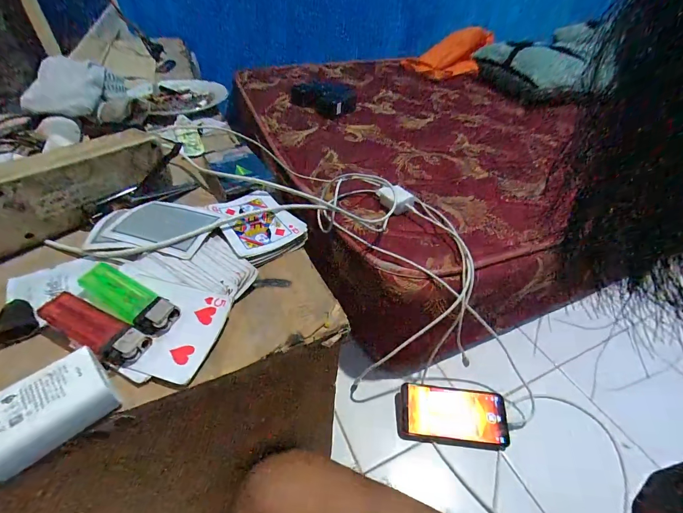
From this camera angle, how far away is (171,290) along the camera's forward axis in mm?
231

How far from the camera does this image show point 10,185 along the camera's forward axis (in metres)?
0.24

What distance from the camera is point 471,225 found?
0.56 m

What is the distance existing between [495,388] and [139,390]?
0.55 meters

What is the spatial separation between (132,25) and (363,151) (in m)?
0.66

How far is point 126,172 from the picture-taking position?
30.4cm

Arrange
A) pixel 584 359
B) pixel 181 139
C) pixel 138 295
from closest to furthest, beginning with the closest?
pixel 138 295, pixel 181 139, pixel 584 359

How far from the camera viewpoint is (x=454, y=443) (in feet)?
1.58

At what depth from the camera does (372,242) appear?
48.9 centimetres

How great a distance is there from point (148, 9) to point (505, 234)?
88.9cm

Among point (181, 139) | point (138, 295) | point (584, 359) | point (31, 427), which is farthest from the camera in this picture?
point (584, 359)

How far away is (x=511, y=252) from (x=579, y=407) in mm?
292

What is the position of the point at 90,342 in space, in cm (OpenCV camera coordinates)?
(-15.5, 5.3, 19.6)

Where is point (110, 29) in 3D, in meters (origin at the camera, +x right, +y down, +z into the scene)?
(-0.574, -0.565, 0.790)

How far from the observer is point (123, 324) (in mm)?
204

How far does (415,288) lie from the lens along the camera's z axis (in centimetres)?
45.0

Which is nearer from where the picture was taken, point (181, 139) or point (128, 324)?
point (128, 324)

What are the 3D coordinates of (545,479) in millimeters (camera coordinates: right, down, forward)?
(292, 319, 454)

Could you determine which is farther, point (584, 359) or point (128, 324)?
point (584, 359)

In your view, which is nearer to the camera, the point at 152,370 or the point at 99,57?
the point at 152,370

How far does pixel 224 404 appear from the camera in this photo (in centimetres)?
45.4

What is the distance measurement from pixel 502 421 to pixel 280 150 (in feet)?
2.38

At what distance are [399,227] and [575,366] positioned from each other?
0.42m
